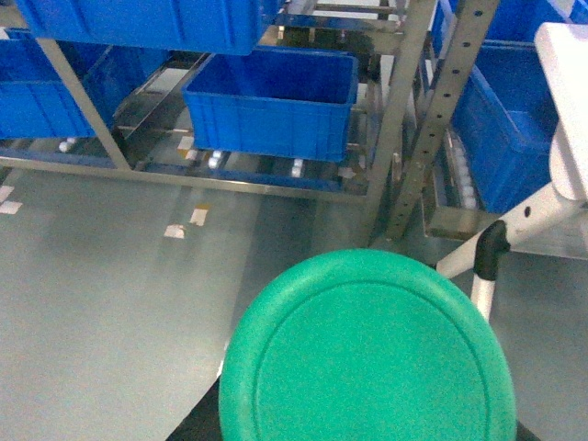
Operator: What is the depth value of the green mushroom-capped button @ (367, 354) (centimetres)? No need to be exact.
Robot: 7 cm.
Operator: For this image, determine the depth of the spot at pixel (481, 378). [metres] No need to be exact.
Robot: 0.07 m.
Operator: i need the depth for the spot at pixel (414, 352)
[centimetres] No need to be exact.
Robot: 7 cm.
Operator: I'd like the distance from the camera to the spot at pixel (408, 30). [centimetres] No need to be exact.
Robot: 57 cm.
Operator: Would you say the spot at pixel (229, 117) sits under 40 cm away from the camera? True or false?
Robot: False.
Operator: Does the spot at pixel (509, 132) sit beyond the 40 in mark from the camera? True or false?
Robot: False.
